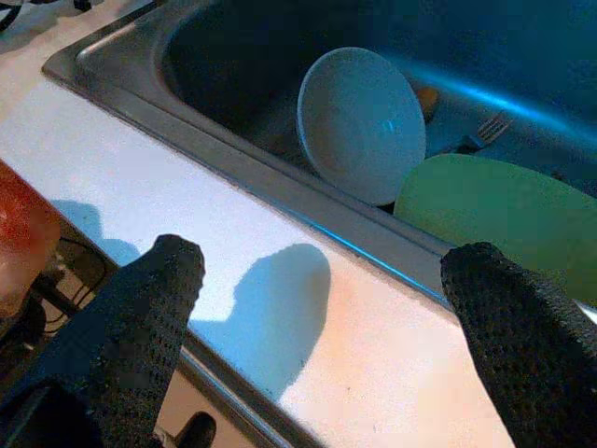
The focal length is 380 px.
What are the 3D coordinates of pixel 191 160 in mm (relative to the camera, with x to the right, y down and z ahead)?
(-56, -32, 199)

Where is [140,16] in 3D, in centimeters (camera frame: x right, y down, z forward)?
(-12.9, -16.8, 30.6)

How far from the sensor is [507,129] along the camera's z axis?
423 millimetres

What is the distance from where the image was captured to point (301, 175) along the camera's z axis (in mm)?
184

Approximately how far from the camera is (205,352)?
14.4 centimetres

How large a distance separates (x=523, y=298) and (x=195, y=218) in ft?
0.460

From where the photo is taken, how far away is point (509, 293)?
0.074 m

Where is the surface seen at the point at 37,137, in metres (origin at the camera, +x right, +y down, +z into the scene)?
(-0.160, -0.050, 0.229)

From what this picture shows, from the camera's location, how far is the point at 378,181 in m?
0.375

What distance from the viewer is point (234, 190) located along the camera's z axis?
7.19 inches

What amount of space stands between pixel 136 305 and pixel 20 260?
1.864 ft

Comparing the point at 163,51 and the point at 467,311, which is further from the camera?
the point at 163,51

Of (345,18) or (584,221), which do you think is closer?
(584,221)

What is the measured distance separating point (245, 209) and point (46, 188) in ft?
0.387

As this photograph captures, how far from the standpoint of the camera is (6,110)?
0.821ft

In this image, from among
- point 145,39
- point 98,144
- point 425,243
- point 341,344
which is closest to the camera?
point 341,344

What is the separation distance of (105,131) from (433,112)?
14.65 inches

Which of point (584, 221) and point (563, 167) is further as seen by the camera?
point (563, 167)

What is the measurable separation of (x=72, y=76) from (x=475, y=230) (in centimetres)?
34.4

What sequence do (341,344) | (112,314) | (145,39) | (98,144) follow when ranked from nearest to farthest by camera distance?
(112,314) → (341,344) → (98,144) → (145,39)

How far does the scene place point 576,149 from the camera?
397mm

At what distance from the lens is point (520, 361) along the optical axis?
0.070 m
